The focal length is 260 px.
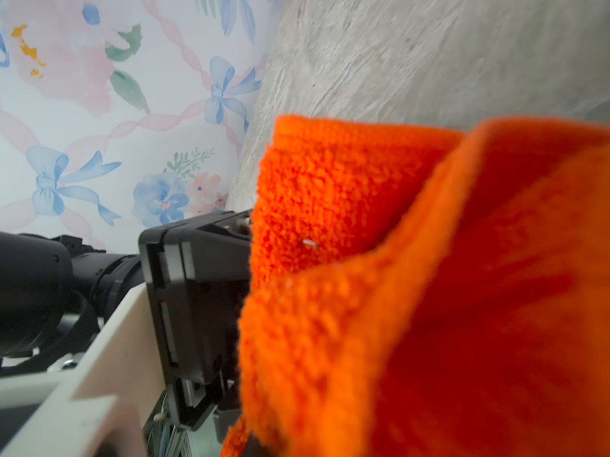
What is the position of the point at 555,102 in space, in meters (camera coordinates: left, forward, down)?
(-0.209, 0.218, -0.098)

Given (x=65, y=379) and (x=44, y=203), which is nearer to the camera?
(x=65, y=379)

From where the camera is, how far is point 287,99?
0.526 m

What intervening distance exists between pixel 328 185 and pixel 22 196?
2.421 ft

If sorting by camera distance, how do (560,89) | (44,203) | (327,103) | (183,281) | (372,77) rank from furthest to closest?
(44,203), (327,103), (372,77), (560,89), (183,281)

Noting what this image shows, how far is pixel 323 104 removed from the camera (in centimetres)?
43.7

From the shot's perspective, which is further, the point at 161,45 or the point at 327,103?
the point at 161,45

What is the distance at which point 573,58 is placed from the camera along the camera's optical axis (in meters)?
0.212

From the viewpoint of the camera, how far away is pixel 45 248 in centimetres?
13.9

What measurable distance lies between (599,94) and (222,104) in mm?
664

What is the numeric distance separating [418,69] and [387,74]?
4.5 centimetres

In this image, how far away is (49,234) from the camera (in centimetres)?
56.5

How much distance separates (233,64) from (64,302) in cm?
65.0

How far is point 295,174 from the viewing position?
0.212 ft

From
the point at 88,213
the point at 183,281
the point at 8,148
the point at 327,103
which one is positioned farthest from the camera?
the point at 88,213

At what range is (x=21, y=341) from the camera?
4.99 inches

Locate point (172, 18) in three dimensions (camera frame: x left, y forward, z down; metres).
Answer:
(0.279, 0.535, -0.415)

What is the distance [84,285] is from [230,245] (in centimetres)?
11.1

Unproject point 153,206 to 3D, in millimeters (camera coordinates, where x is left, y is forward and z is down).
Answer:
(397, 661, -54)

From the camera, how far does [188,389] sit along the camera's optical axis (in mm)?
130

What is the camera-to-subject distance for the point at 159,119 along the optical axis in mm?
591

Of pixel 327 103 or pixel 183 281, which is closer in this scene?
pixel 183 281

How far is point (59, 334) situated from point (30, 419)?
0.354 ft
